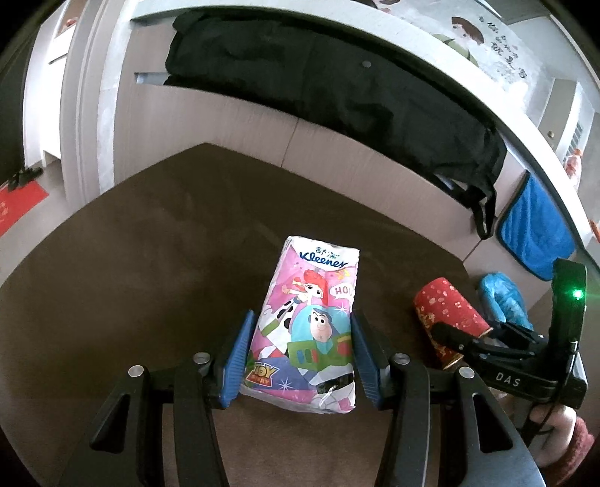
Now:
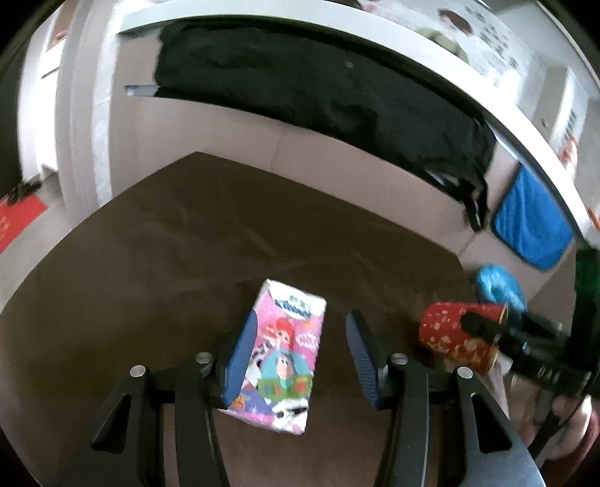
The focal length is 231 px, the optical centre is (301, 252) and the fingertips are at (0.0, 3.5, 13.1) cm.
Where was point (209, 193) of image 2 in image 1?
[217, 184]
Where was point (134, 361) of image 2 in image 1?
[135, 357]
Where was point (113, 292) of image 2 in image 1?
[112, 282]
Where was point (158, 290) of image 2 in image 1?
[160, 281]
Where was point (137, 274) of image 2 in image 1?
[138, 264]
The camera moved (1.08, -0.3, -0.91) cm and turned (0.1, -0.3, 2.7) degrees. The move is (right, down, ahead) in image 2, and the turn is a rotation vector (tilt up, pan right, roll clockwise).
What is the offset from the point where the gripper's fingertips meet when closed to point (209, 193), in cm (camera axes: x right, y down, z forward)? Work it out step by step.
In image 1: (217, 184)
Lens distortion: small
Without the rotation = (217, 184) rotated by (-0.1, 0.3, -2.7) degrees = (215, 189)
Parallax in x = 215 - 209 = 6 px, too small to triangulate
Estimated depth ≈ 29.3 cm
Right of the camera ≈ -12.5 cm
Down from the camera ≈ -8.1 cm
From the fingertips = (right, down, depth) - fingertips = (-12.5, -8.1, 29.3) - (0.0, 3.5, 13.1) = (-12.5, -11.6, 16.2) cm
Between the fingers? no
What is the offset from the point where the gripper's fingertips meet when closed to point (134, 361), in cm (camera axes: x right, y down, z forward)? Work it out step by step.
In image 1: (135, 357)
Lens distortion: too large to triangulate
Estimated depth ≈ 11.6 cm
Right of the camera ≈ -11.6 cm
Down from the camera ≈ 7.6 cm
From the fingertips = (right, down, depth) - fingertips = (-11.6, 7.6, 11.6) - (0.0, 3.5, 13.1) = (-11.6, 4.1, -1.5) cm
Between the fingers? no
